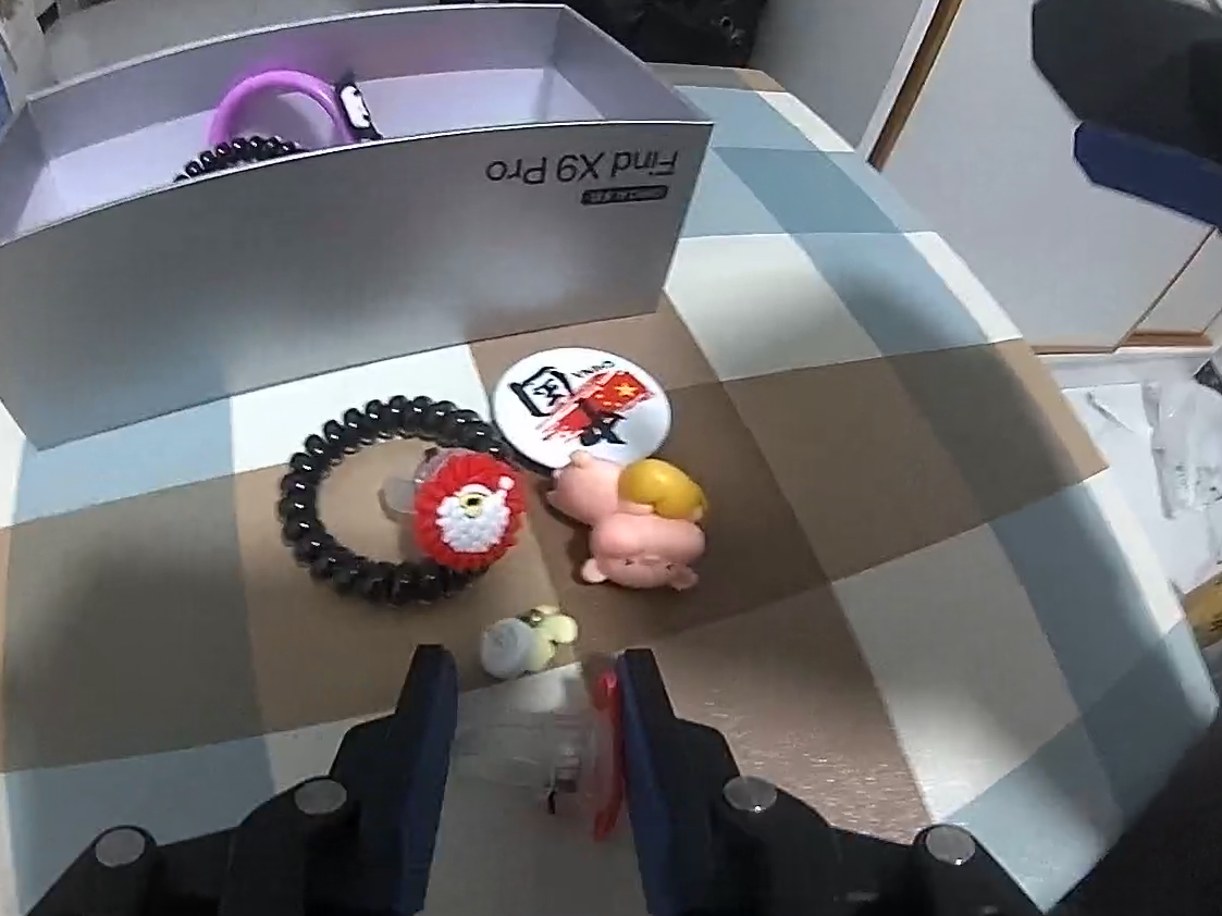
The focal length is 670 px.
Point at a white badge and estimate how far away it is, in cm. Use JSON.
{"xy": [583, 411], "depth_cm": 15.4}
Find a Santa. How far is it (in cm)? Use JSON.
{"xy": [471, 515], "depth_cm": 12.4}
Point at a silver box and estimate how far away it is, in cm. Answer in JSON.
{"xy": [312, 255], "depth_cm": 13.0}
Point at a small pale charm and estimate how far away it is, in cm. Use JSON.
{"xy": [525, 641], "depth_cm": 12.2}
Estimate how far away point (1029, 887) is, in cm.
10.6
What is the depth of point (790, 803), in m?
0.074
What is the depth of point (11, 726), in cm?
10.5
